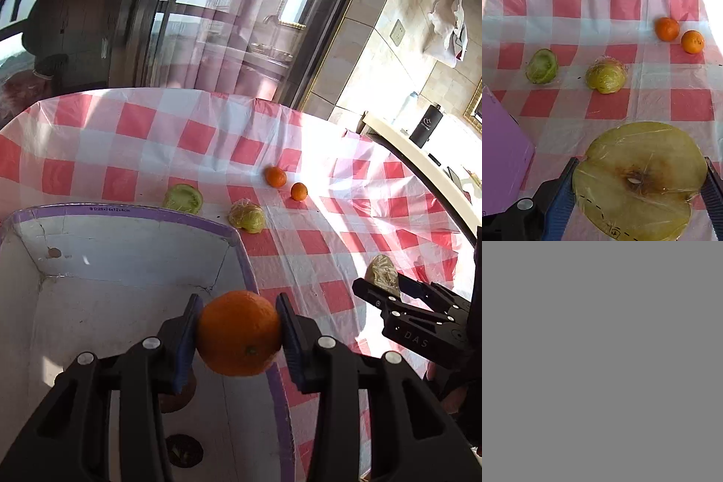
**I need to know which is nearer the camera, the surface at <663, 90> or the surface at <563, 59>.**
The surface at <663, 90>

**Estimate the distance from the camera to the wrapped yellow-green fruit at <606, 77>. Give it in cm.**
Roughly 30 cm

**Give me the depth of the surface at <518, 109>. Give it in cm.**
Roughly 34 cm

